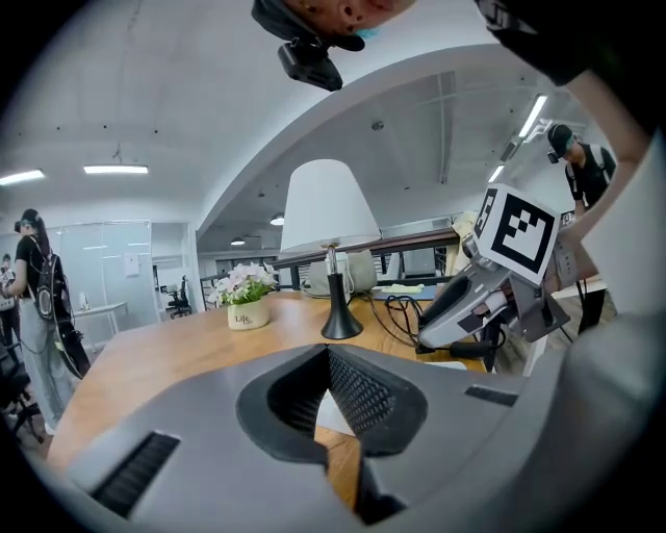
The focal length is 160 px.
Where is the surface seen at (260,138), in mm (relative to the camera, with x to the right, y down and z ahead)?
(-781, -1394, 1341)

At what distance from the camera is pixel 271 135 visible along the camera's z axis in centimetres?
122.7

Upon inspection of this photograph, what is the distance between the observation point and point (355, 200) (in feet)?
0.889

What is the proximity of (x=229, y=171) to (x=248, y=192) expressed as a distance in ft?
6.361

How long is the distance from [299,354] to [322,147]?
11.046 feet

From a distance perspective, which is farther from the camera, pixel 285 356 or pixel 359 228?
pixel 359 228

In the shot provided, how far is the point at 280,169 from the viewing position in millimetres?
3021

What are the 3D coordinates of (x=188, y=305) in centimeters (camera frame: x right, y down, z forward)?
(-371.0, 100.2, 316.3)

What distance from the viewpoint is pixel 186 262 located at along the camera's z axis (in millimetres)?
2972

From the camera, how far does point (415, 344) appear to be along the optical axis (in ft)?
0.789

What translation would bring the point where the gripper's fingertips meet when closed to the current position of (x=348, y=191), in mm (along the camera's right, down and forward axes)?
(20, -191, 157)

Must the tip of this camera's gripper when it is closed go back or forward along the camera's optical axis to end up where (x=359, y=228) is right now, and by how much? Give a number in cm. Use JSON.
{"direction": "forward", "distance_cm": 13.8}

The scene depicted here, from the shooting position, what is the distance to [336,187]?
0.850 feet

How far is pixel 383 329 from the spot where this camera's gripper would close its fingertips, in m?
0.250

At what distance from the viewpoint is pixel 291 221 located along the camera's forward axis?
268mm

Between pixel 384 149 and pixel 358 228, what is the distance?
3.474 meters

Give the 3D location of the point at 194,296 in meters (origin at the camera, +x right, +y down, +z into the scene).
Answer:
(-3.273, 0.695, 2.978)

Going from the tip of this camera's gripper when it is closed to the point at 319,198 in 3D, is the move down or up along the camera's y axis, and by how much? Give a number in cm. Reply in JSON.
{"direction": "up", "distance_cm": 17.0}

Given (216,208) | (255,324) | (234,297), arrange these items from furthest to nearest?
(216,208), (255,324), (234,297)

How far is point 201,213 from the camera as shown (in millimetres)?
2831

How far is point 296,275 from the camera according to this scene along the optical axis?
1.238 metres

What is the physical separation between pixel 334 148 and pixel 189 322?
10.863 ft

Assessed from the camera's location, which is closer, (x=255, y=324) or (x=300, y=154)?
(x=255, y=324)

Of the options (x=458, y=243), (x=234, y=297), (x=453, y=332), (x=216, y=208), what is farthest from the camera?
(x=216, y=208)

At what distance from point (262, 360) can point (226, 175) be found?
2.825 m

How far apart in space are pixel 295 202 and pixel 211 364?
351mm
